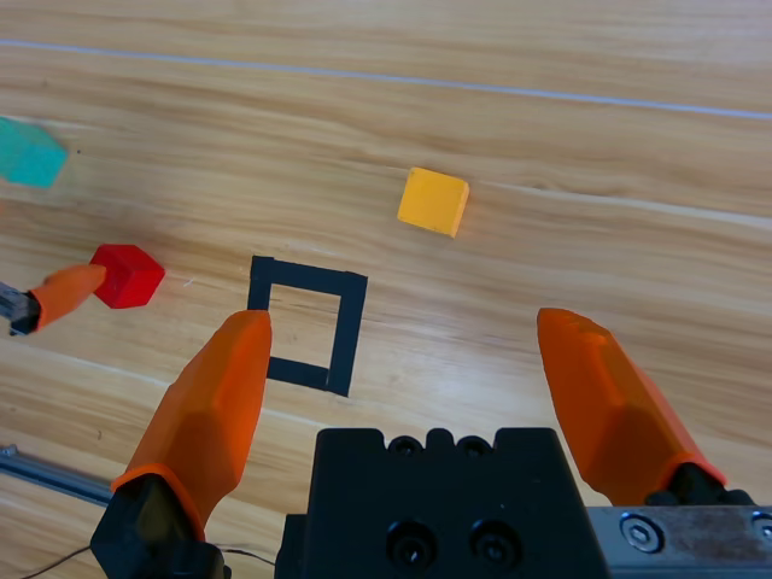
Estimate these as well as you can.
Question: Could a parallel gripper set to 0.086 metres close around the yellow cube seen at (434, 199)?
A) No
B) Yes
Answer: B) Yes

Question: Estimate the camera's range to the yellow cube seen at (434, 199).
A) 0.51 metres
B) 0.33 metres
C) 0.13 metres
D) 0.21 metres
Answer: B) 0.33 metres

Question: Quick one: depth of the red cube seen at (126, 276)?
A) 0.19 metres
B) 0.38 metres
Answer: B) 0.38 metres

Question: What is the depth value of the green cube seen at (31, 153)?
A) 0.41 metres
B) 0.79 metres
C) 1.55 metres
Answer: A) 0.41 metres

